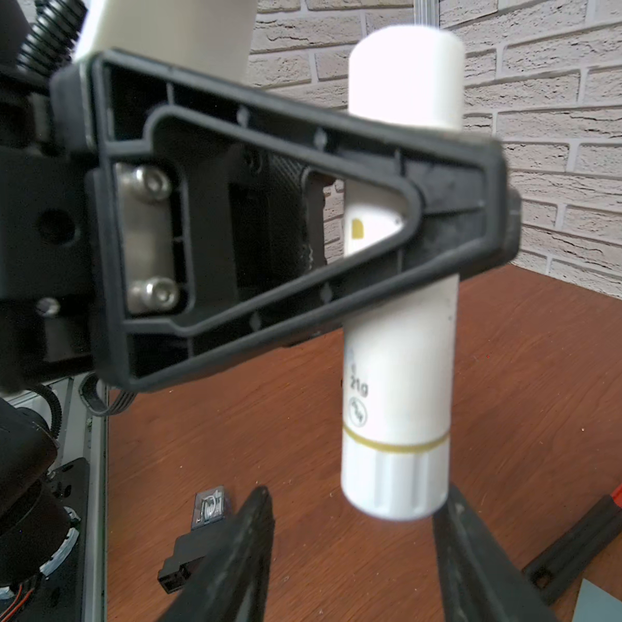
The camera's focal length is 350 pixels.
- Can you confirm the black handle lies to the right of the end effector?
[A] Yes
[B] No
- A
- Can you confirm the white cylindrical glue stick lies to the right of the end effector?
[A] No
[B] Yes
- B
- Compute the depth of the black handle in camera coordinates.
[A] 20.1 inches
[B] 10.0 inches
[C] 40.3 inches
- B
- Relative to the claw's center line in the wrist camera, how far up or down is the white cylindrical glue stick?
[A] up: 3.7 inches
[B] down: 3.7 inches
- A
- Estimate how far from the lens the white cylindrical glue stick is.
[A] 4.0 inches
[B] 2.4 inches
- B
